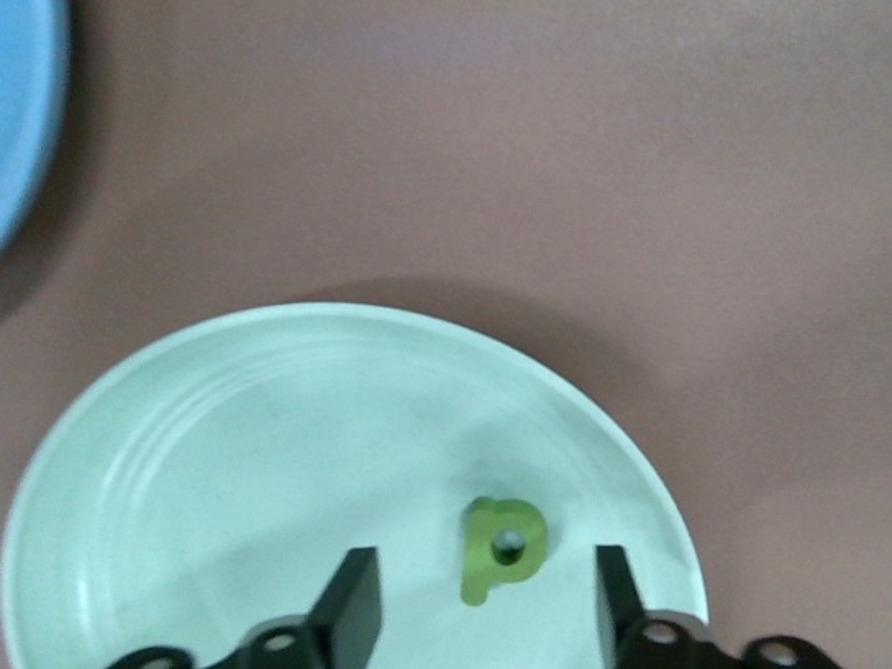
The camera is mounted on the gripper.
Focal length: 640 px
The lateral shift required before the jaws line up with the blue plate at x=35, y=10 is 10.1 centimetres to the left.
